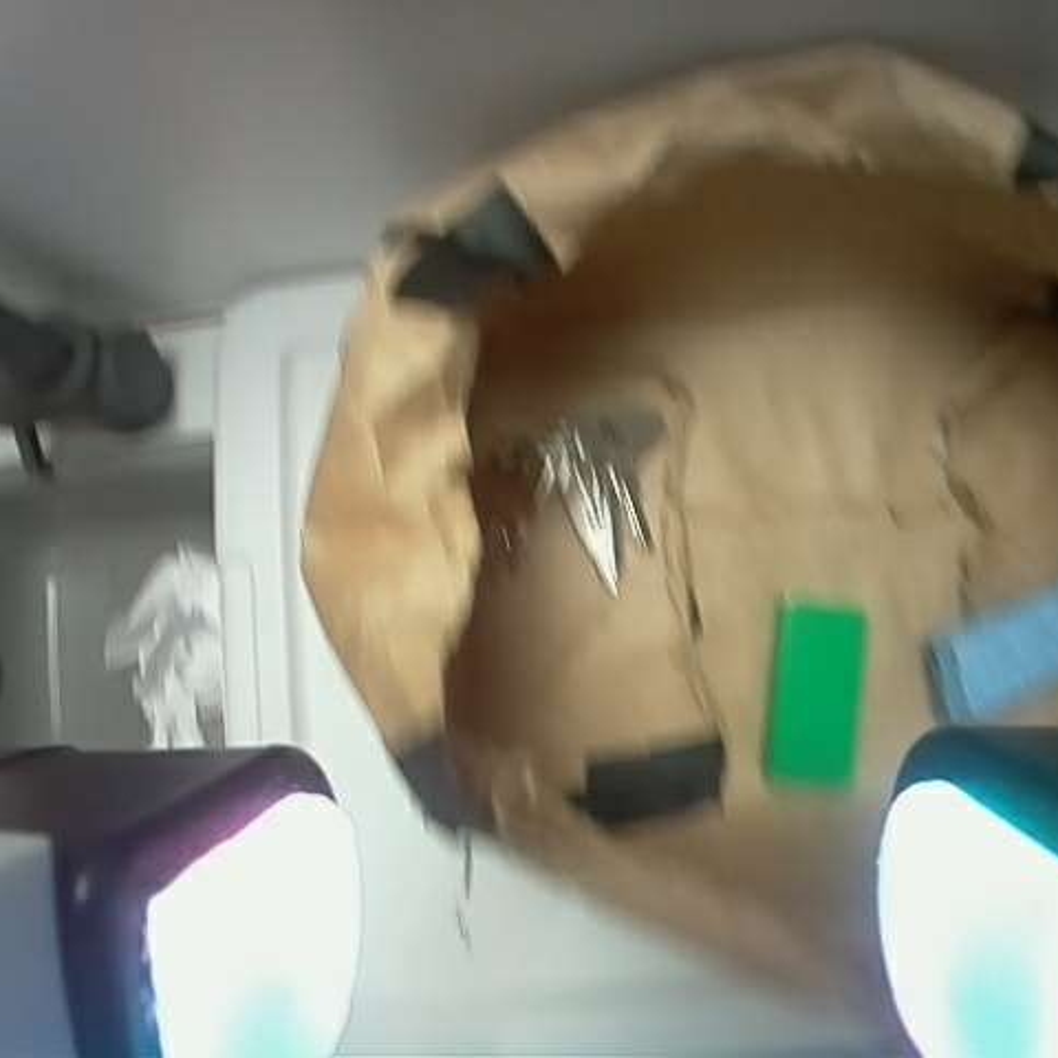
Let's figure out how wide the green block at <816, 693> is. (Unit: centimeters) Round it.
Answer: 3 centimeters
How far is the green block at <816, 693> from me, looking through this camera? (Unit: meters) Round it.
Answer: 0.24 meters
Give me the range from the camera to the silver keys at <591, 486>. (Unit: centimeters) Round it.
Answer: 26 centimeters
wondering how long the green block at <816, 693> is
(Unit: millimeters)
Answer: 62 millimeters
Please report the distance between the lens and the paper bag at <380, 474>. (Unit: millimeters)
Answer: 159 millimeters
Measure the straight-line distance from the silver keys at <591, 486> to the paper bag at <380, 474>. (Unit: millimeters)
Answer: 113 millimeters
